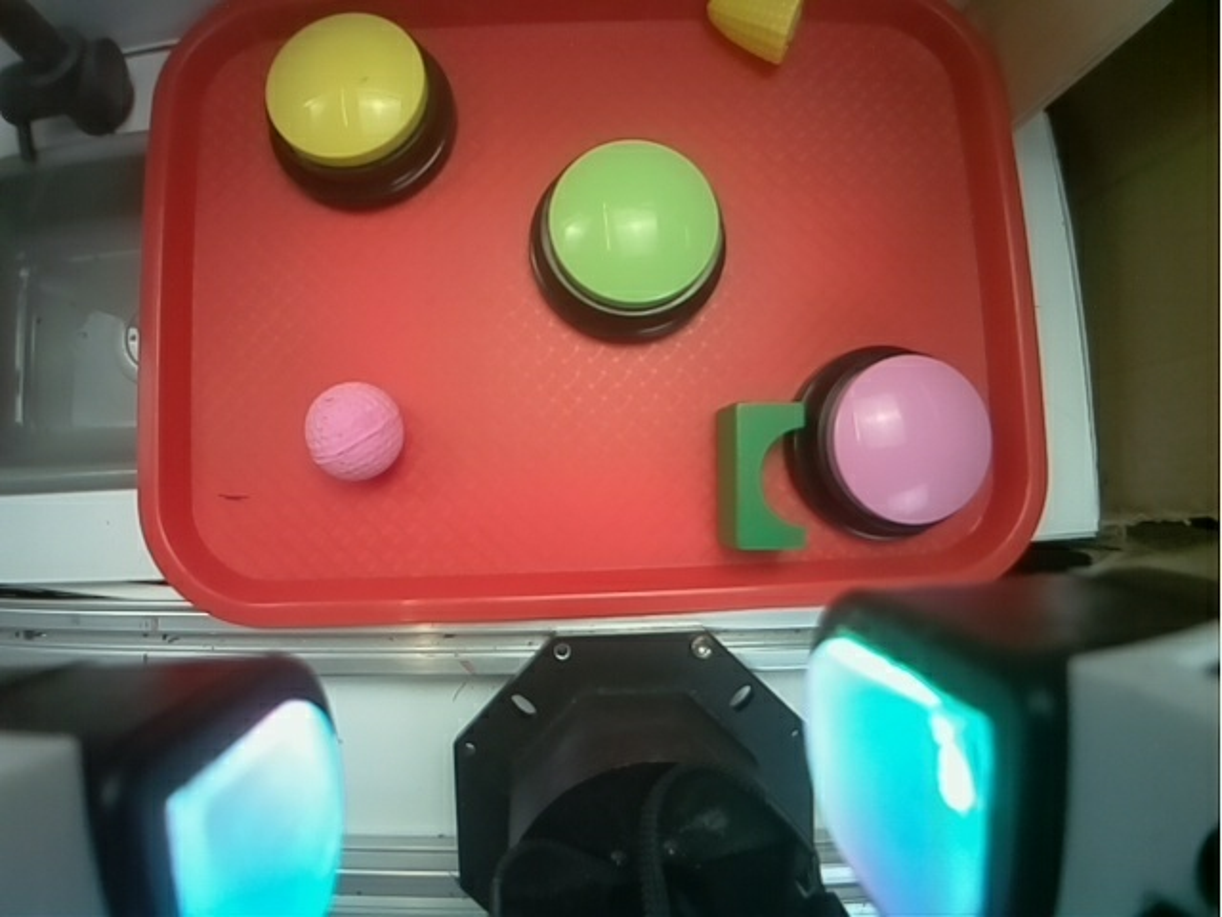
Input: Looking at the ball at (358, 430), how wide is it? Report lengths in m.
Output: Close to 0.041 m.
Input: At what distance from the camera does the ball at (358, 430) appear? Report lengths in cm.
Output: Around 26.2 cm.
